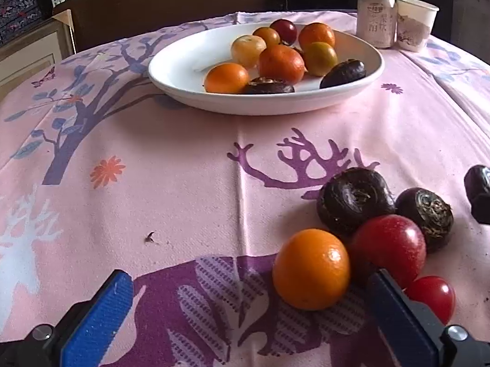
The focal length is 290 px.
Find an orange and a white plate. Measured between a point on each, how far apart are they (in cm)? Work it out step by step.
Orange: at (310, 266), depth ≈ 11.5 cm
White plate: at (178, 69), depth ≈ 30.6 cm
Offset across the image ≈ 20.6 cm
Depth offset = 30.6 - 11.5 = 19.1 cm
Distance = sqrt(offset across the image^2 + depth offset^2) = sqrt(20.6^2 + 19.1^2) = 28.1 cm
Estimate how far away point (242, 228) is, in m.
0.165
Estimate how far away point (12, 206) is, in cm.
18.9
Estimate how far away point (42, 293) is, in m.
0.138
